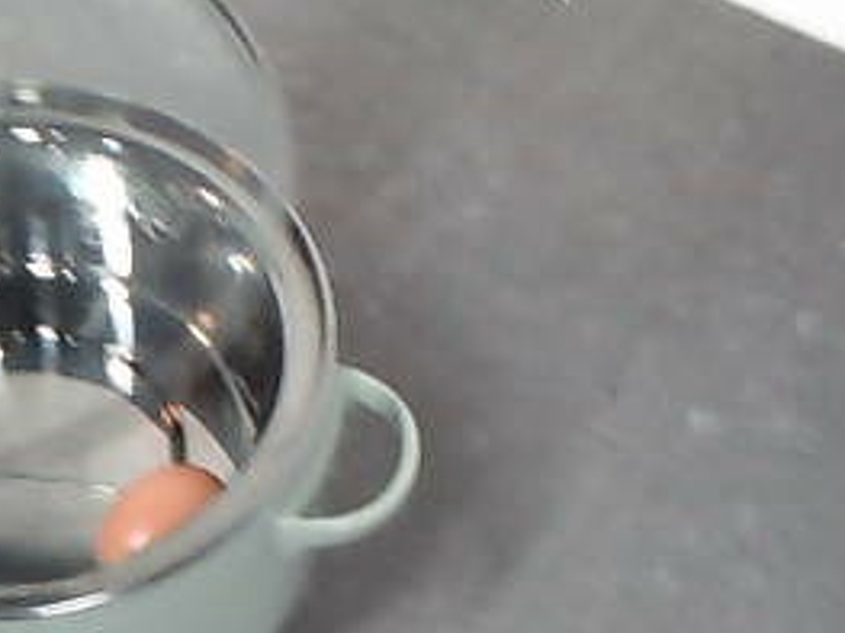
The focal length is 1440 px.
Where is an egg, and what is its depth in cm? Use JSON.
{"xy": [159, 499], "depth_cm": 51.4}
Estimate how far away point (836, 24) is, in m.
0.796
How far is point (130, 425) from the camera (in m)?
0.620
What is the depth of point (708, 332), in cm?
68.8
